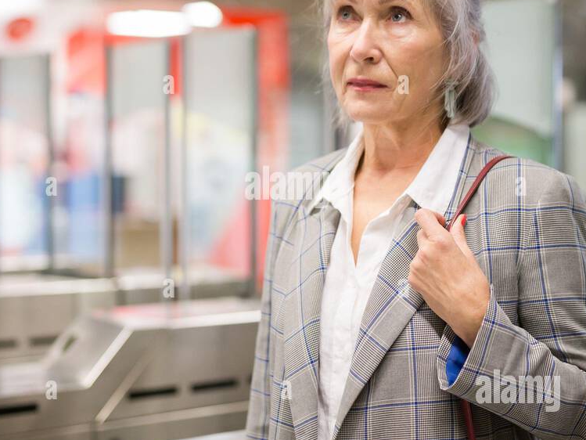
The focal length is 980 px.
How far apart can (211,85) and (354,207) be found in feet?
8.67

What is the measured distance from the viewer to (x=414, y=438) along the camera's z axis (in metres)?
1.29

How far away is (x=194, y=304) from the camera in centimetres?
358

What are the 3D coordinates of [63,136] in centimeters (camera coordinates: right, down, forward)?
(-223, -81, 952)

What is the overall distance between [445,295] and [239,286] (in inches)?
117

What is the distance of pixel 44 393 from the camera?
9.38 feet

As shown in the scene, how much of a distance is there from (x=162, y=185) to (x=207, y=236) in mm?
281

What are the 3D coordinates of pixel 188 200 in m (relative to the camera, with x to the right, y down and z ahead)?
(-0.43, -0.08, 4.01)

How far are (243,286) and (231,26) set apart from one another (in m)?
5.33

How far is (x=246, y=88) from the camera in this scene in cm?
400

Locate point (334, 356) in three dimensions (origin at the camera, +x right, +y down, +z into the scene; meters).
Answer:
(0.06, 0.19, 1.37)

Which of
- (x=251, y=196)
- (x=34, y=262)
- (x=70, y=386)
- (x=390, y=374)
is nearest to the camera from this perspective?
(x=390, y=374)

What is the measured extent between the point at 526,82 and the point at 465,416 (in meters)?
2.18

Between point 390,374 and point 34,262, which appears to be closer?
point 390,374

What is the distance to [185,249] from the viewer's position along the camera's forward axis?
13.2 feet

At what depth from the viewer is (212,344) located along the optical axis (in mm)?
3255

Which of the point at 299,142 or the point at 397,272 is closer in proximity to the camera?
the point at 397,272

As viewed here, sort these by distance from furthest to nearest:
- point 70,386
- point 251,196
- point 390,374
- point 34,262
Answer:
point 34,262 > point 251,196 > point 70,386 > point 390,374

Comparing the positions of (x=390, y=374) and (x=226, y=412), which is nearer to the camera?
(x=390, y=374)

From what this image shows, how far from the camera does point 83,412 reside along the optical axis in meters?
2.97

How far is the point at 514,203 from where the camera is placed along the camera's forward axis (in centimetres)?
128

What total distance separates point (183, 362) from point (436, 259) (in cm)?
207

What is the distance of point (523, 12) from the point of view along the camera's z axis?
325 cm
